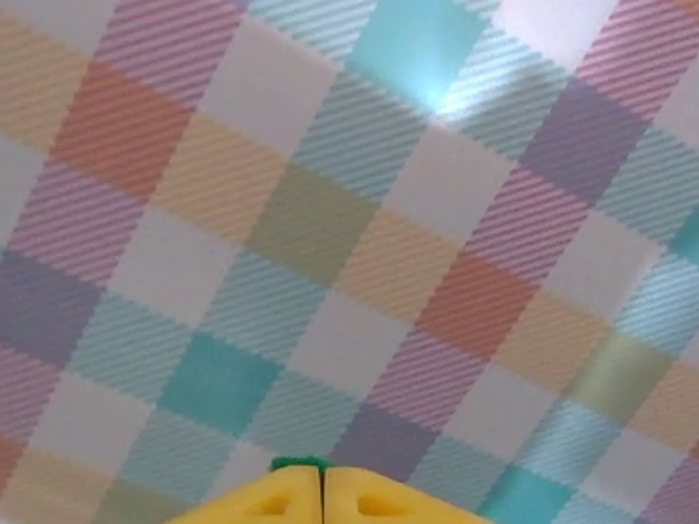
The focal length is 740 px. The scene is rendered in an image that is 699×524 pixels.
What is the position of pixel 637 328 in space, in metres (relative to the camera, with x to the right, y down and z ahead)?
(0.277, 0.064, 0.725)

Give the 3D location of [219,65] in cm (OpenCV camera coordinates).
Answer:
(-10.2, -15.4, 56.8)

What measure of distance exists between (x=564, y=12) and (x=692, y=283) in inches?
11.58

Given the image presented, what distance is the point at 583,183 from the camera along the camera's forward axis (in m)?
0.656

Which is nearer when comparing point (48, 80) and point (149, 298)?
point (48, 80)

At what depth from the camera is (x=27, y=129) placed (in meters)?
0.563

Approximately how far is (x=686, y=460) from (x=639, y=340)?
0.551ft

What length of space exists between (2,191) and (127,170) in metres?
0.100

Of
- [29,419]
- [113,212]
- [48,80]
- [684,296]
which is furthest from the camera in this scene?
[684,296]

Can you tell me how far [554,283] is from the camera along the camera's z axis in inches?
27.19

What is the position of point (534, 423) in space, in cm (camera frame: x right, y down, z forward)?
(18.2, 15.9, 74.9)

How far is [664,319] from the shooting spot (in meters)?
0.726

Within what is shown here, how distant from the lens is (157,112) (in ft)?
1.883

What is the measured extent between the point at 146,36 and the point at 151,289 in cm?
21.2

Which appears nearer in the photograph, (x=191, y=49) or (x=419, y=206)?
(x=191, y=49)

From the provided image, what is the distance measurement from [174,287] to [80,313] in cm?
8.4

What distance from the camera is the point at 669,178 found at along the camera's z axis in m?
0.667

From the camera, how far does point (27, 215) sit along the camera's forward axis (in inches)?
23.23

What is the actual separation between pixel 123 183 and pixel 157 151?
1.53 inches

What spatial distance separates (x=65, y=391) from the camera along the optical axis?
0.656 meters

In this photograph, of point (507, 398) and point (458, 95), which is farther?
point (507, 398)

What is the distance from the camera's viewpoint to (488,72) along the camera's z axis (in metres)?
0.604

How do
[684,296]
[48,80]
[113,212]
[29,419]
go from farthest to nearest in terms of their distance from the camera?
[684,296] > [29,419] > [113,212] > [48,80]
